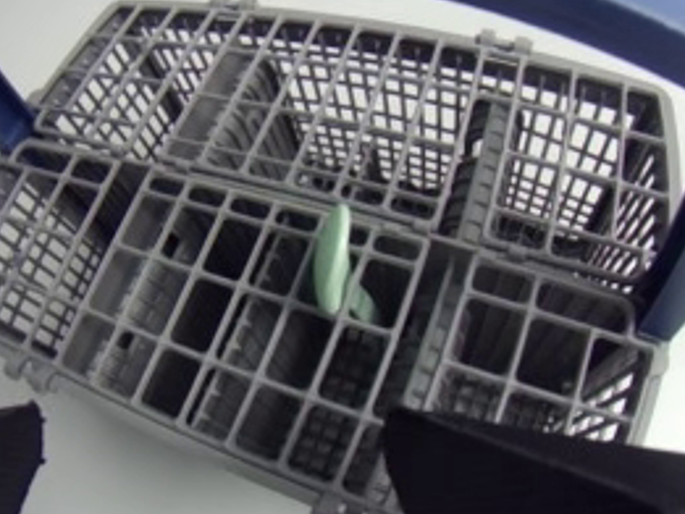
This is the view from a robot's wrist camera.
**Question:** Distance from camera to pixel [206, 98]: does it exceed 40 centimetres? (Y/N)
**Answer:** N

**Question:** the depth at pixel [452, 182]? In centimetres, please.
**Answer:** Roughly 16.9 centimetres from the viewpoint.

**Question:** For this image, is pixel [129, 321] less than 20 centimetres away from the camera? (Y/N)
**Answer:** Y

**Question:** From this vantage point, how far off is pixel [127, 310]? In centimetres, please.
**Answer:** It's roughly 15.9 centimetres from the lens.

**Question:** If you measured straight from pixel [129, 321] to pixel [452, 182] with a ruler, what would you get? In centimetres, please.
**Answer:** Estimated: 10.0 centimetres.

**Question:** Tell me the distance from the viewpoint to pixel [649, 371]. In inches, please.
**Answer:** The depth is 5.2 inches.

